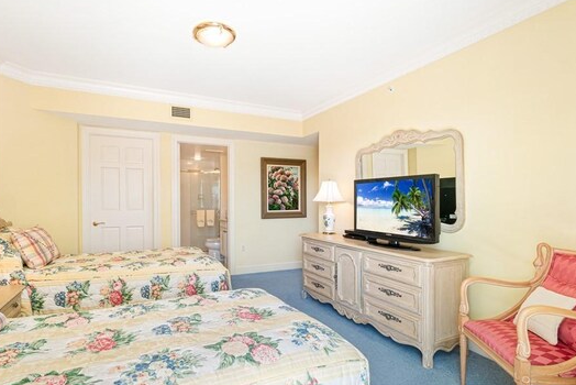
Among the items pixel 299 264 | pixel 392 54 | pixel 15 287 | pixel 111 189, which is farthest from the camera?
pixel 299 264

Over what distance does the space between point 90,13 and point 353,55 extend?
7.44 feet

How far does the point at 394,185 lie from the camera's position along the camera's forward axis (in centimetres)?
285

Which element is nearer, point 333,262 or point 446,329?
point 446,329

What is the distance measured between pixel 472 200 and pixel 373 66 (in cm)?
166

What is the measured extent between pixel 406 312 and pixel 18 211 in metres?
4.16

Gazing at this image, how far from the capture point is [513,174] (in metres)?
2.33

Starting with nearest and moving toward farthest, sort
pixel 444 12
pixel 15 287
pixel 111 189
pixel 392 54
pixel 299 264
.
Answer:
1. pixel 15 287
2. pixel 444 12
3. pixel 392 54
4. pixel 111 189
5. pixel 299 264

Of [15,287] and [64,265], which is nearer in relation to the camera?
[15,287]

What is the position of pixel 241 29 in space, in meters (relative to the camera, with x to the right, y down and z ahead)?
(-0.40, -1.34, 2.44)

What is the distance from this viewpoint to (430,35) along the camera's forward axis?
8.70 feet

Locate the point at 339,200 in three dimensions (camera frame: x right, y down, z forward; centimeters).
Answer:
(63, 12, 375)

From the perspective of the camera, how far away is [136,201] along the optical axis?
407 cm

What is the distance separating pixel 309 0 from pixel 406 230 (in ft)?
6.62

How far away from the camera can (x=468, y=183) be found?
8.58 ft

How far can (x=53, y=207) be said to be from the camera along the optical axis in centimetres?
336

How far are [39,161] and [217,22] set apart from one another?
2.74m

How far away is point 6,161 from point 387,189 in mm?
4093

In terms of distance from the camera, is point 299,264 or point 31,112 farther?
point 299,264

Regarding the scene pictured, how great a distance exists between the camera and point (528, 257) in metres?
2.22

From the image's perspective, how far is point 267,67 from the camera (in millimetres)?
3163

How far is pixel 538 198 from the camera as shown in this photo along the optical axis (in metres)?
2.19

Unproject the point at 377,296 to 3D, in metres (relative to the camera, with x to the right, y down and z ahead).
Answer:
(0.80, 0.95, 2.65)
